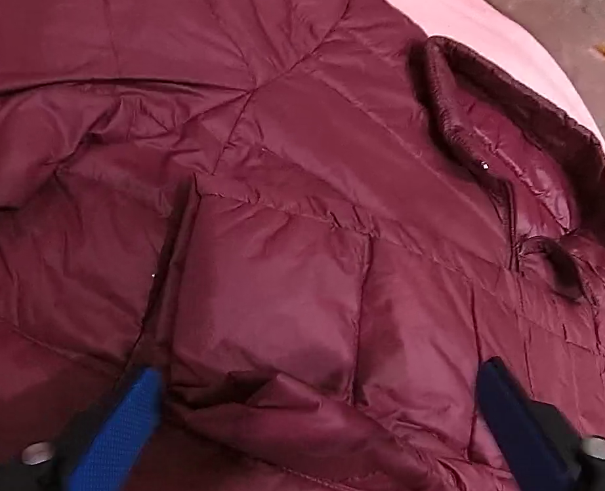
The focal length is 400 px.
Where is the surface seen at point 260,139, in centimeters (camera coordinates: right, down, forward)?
(-1.8, -4.7, 17.4)

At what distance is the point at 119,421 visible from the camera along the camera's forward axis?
8.0 cm

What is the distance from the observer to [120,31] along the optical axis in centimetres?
14.6

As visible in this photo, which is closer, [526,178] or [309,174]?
[309,174]

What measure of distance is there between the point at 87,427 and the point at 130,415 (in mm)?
14

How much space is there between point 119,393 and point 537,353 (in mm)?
240

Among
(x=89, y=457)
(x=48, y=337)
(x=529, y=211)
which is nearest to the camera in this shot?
(x=89, y=457)

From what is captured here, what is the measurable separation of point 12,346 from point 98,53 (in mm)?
116

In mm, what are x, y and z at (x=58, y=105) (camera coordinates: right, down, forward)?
(-91, -52, 124)

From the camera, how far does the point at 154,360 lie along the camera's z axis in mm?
122

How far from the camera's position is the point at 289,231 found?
0.508ft

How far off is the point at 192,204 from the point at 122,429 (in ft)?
0.28

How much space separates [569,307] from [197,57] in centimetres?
29.9

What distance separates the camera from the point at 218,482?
4.57 inches

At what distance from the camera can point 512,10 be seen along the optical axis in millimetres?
369

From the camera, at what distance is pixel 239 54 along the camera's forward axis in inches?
7.12

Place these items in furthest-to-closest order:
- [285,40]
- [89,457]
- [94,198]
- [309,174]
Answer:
[285,40] > [309,174] > [94,198] > [89,457]

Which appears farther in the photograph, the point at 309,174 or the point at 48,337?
the point at 309,174

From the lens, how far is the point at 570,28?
1.111 ft

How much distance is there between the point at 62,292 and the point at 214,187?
2.71 inches

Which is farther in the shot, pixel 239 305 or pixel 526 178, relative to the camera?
pixel 526 178

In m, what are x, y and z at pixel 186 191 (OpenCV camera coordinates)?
(-0.044, -0.021, 0.150)

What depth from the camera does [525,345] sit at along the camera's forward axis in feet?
0.72
